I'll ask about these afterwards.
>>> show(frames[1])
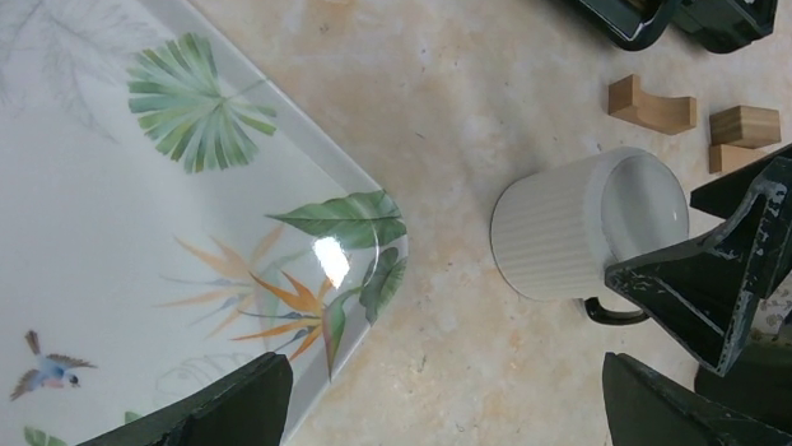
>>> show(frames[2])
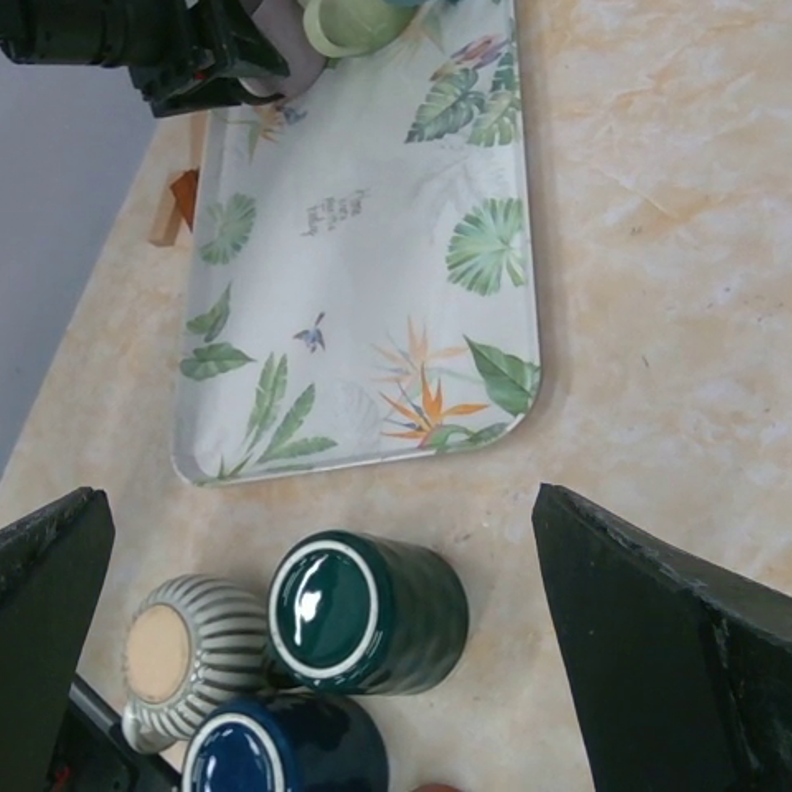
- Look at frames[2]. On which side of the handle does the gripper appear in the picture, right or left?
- Right.
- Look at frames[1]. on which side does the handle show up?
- Right.
